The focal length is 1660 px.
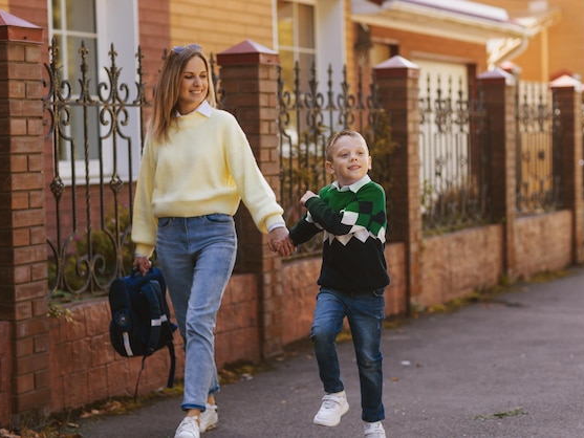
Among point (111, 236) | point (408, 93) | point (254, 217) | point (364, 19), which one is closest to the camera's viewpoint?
point (254, 217)

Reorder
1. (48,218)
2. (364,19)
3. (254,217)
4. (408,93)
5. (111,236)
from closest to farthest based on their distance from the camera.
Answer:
(254,217)
(111,236)
(48,218)
(408,93)
(364,19)

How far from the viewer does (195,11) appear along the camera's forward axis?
1466cm

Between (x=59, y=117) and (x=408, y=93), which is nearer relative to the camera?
(x=59, y=117)

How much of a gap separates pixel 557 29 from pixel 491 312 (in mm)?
16066

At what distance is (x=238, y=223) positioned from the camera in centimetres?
1119

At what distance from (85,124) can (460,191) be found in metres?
7.63

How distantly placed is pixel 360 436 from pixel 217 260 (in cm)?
124

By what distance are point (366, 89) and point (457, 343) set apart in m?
7.24

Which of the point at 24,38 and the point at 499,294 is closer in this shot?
the point at 24,38

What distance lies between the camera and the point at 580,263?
1972 cm

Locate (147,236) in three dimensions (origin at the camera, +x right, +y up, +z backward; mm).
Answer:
(-704, -84, -8087)

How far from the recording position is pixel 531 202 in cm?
1891

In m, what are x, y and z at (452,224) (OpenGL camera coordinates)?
(1.53, -0.05, -15.83)

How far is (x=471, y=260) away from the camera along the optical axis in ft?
52.2

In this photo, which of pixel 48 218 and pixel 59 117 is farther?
pixel 48 218

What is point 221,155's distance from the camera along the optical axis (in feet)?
25.6

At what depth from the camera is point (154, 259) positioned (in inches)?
419

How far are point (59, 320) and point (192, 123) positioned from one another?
1540 mm

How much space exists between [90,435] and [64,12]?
17.7 ft

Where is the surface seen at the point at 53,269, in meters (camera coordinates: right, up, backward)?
(-1.42, -0.30, -9.95)

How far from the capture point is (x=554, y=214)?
62.1 feet

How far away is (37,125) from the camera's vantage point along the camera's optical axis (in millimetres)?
8397
